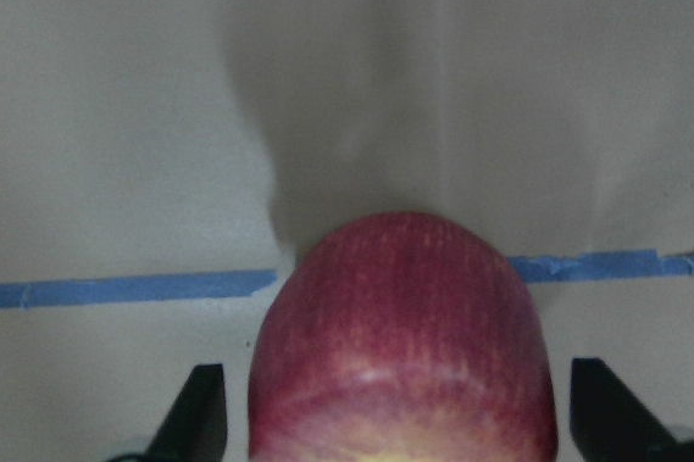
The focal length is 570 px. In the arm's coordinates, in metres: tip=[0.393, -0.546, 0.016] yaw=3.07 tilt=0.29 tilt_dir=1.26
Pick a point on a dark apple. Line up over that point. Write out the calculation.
Dark apple: at (400, 349)
Spot straight below the gripper: (394, 327)
Offset right in the image ≈ 0.001 m
Offset up in the image ≈ 0.040 m (measured parallel to the ground, though from here the point appears below the landing spot)
Image right, in the arm's axes = (cos(yaw), sin(yaw)) = (cos(3.07), sin(3.07)) = (-0.997, 0.072)
Image up, in the arm's axes = (-sin(yaw), cos(yaw)) = (-0.072, -0.997)
Move = offset right × image right + offset up × image up = 0.001 × (-0.997, 0.072) + 0.040 × (-0.072, -0.997) = (-0.004, -0.040) m
New position = tip + move = (0.393, -0.546) + (-0.004, -0.040) = (0.389, -0.586) m
Length of the move = √((-0.004)² + (-0.040)²) = 0.040 m
Lined up to begin with (within 0.02 m)? 0.040 ≥ 0.02, so no
